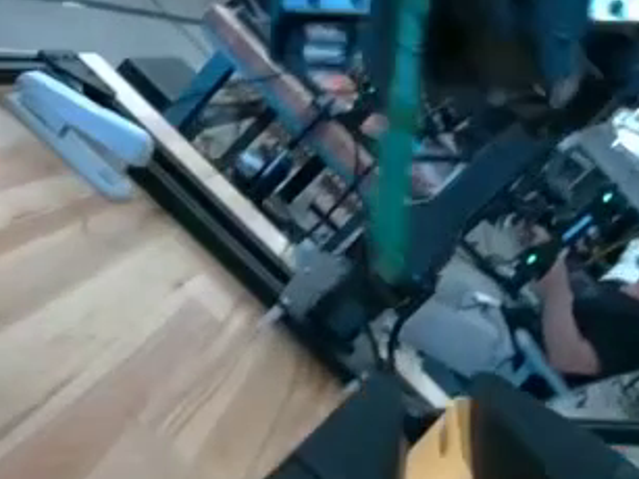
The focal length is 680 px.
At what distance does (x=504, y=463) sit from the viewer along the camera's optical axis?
3.06 inches

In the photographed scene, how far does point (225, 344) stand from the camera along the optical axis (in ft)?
1.853

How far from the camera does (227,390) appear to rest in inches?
20.40

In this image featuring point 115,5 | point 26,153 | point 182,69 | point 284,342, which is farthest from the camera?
point 115,5

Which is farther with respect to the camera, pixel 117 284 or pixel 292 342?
pixel 292 342

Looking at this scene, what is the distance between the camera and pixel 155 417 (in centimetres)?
43.8

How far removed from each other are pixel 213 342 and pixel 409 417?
0.231 meters

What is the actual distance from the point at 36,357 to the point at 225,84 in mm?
1376

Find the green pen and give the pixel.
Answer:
(394, 117)

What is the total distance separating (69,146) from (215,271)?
165mm

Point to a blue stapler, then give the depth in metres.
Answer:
[78, 117], 0.598 metres

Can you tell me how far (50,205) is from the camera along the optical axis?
0.535 meters

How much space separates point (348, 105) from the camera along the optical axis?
1747 millimetres

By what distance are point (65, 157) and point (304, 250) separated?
29.8 cm

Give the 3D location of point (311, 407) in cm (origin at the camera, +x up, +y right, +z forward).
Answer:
(-14.8, -0.6, 59.0)

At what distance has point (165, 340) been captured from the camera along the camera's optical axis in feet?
1.667

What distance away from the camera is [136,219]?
61.2 centimetres

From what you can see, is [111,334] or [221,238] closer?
[111,334]

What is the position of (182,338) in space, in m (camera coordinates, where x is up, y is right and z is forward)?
(-0.077, -0.104, 0.526)
